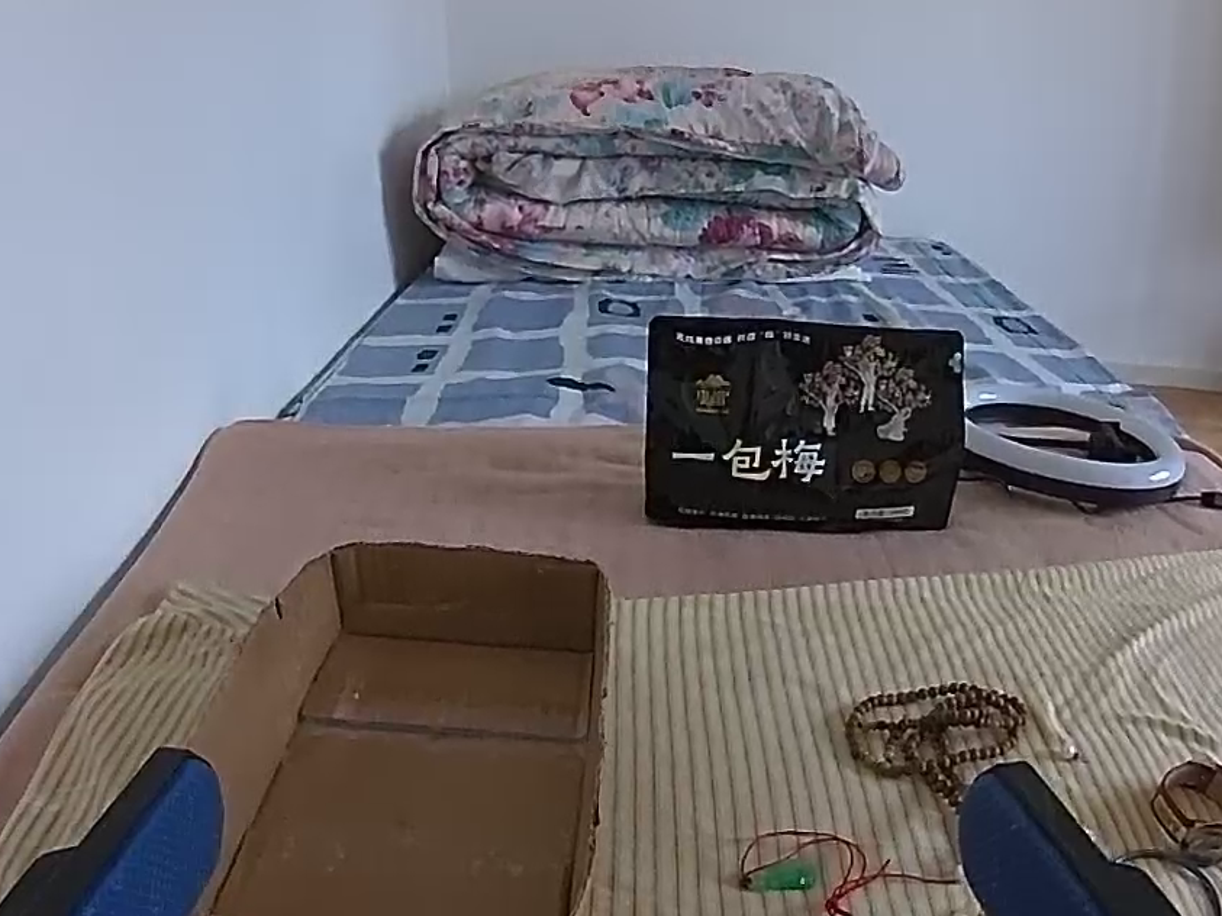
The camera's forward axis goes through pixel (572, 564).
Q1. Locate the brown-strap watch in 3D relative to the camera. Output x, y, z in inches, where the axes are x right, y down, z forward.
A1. (13.1, 6.4, 14.5)

